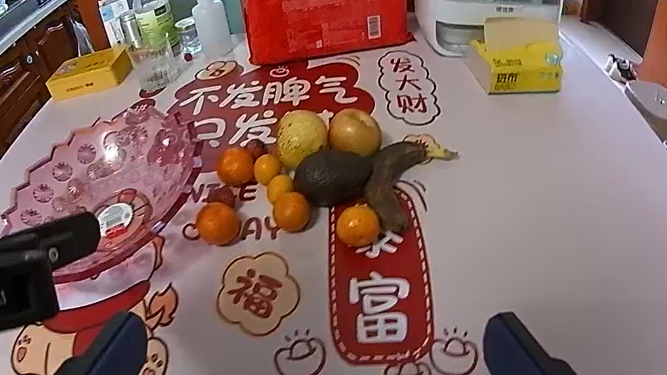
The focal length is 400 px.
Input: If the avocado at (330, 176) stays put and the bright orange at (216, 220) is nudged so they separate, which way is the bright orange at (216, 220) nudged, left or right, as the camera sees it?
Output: left
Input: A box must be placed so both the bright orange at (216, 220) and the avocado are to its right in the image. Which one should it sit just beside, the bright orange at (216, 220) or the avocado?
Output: the bright orange
